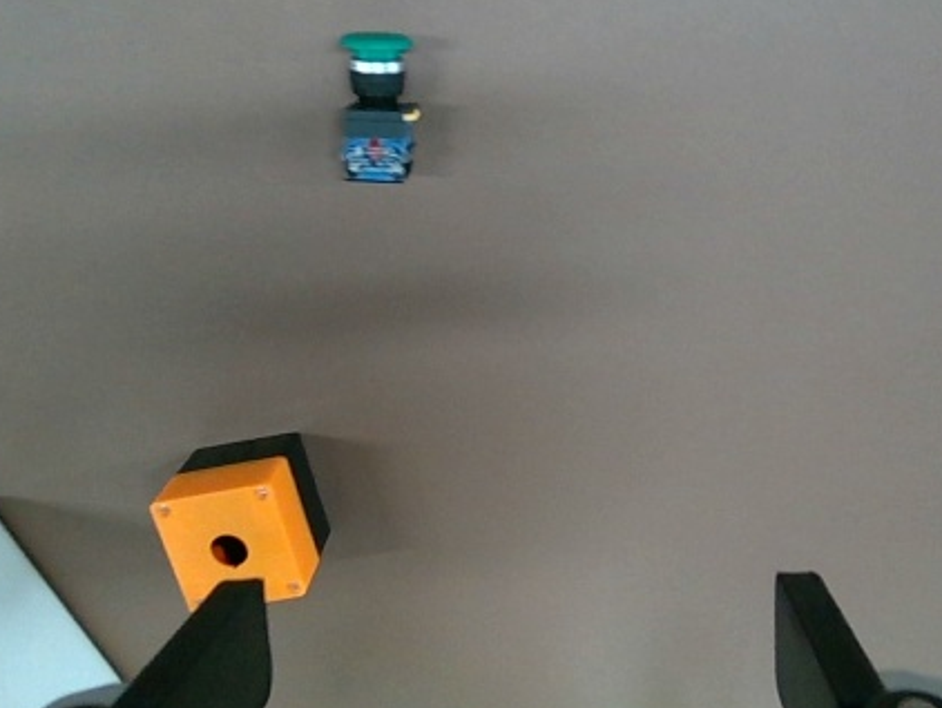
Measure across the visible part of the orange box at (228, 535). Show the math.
Physical span ≈ 8.2 cm
Opposite edges: (164, 546), (309, 523)
Span in the image = √((309 − 164)² + (546 − 523)²) = 147 px
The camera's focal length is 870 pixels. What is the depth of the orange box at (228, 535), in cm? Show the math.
Depth = focal length × physical span / span in the image = 870 × 8.2 / 147 = 48.5 cm
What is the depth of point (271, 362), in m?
0.530
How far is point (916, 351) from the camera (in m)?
0.539
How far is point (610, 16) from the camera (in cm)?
47.2
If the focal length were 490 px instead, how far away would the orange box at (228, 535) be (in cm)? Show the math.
Depth = focal length × physical span / span in the image = 490 × 8.2 / 147 = 27.3 cm
